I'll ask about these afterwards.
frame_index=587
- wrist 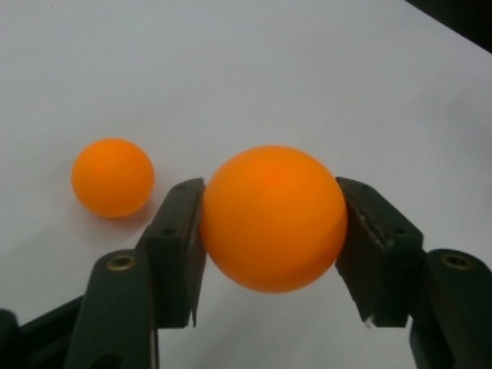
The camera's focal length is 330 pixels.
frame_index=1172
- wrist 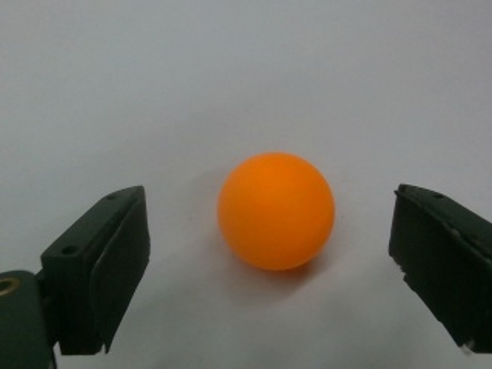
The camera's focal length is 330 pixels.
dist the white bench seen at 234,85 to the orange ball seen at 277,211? 9.6 centimeters
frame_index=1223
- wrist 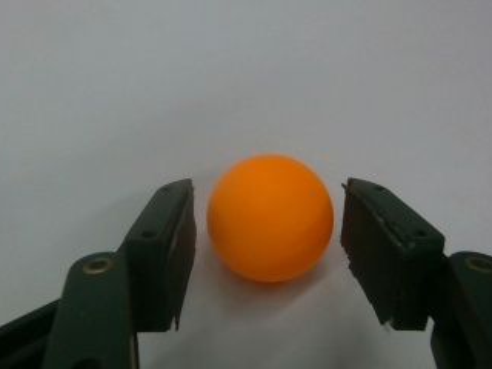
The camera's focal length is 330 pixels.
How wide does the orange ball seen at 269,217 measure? 3.2 centimeters
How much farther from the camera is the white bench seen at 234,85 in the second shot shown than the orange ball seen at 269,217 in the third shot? 8.1 centimeters
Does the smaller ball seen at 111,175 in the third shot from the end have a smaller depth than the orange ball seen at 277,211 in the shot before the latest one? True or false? false
